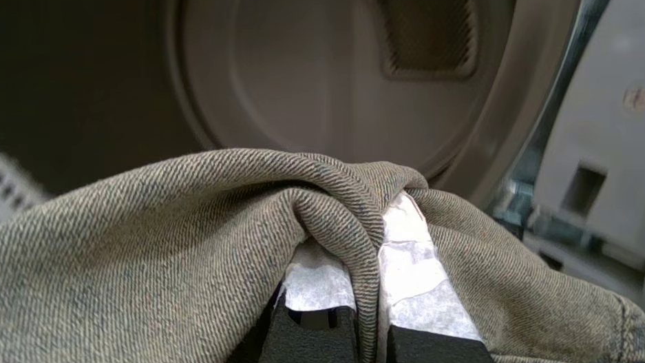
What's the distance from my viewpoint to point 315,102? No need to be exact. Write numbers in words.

Eight hundred fifty-three millimetres

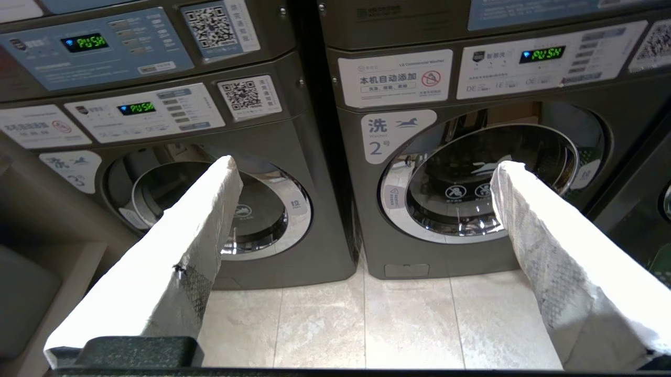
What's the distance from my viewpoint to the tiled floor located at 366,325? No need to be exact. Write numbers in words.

One thousand two hundred eighty-five millimetres

